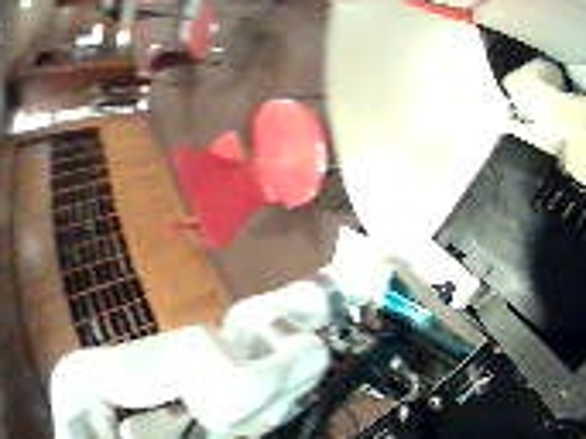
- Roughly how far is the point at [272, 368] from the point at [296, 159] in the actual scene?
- approx 90 centimetres
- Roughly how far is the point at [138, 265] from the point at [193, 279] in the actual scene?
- approx 67 centimetres
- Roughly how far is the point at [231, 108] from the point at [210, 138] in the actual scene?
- approx 49 centimetres
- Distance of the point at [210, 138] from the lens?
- Close to 248 centimetres.
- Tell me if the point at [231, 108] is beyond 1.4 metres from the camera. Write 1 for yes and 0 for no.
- 1
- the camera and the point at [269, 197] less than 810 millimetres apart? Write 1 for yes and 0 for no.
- 0
